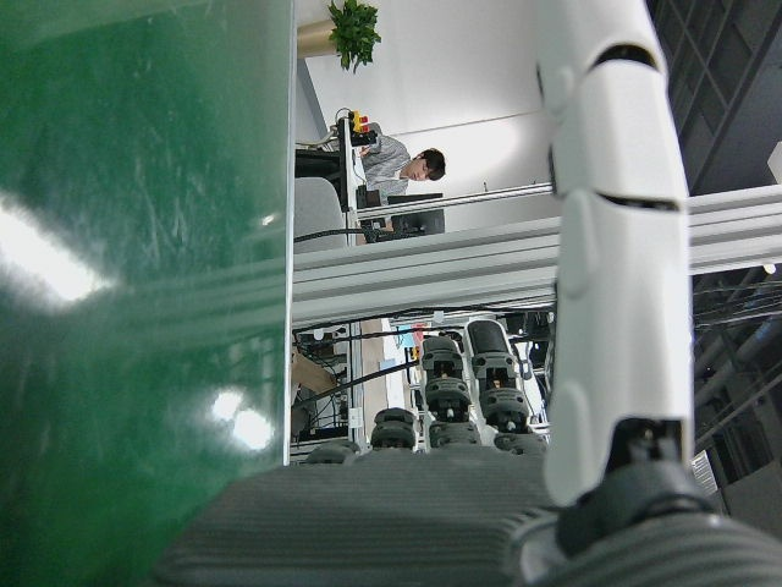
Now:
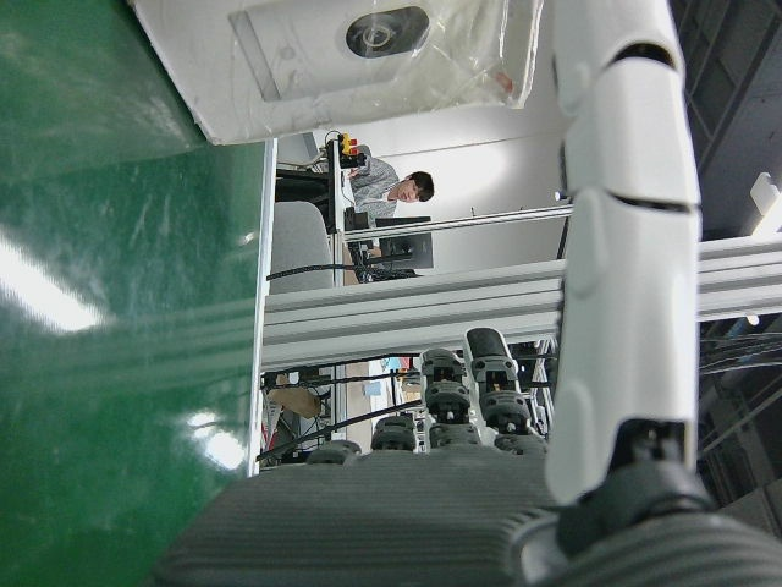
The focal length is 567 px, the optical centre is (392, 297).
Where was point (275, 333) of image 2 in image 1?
[296, 291]
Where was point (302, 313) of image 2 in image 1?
[320, 272]
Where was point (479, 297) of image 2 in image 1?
[490, 253]
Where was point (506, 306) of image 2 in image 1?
[516, 260]
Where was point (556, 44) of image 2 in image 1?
moved
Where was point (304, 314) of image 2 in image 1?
[322, 273]
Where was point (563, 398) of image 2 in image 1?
on the gripper
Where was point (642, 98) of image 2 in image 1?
moved
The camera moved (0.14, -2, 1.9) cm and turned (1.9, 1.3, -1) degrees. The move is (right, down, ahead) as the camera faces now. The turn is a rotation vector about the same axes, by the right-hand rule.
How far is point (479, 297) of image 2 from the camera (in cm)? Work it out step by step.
Match in image 1: (490, 253)
Lens distortion: small
Corrected for the turn = (490, 253) rotated by (-1.9, -1.3, 1) degrees = (477, 274)
Parallax in y = 274 - 297 = -23 px
Pixels from centre = 274 - 297 = -23 px
Depth = (focal length × move down - pixels from centre × move ahead) / parallax = (567 × (-2) - (-23) × 1.9) / (-23) = (-1134 - (-43.7)) / (-23) = -1090.3 / (-23) = 47.4 cm
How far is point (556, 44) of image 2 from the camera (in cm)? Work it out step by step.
Match in image 1: it moved, so can't triangulate
Depth by eye ≈ 9.1 cm
